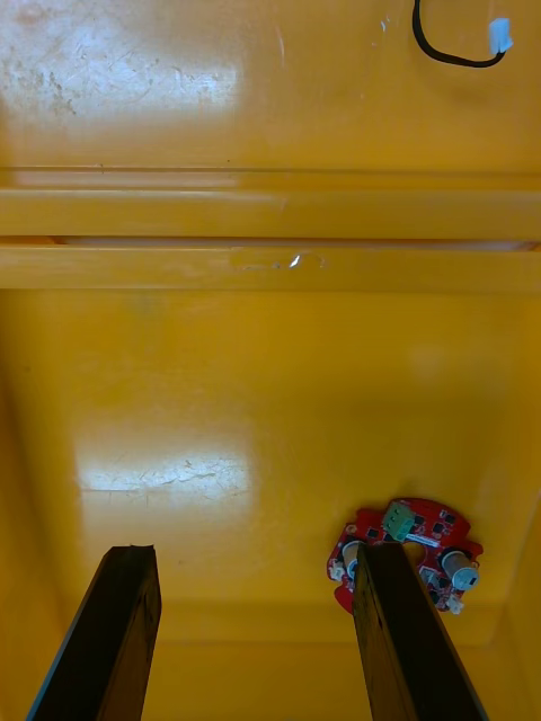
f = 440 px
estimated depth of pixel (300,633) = 30.4 cm.
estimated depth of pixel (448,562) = 26.1 cm.
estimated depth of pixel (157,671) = 30.1 cm.
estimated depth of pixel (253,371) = 22.9 cm.
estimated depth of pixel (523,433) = 24.2 cm.
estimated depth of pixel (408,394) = 23.3 cm.
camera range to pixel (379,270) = 14.5 cm.
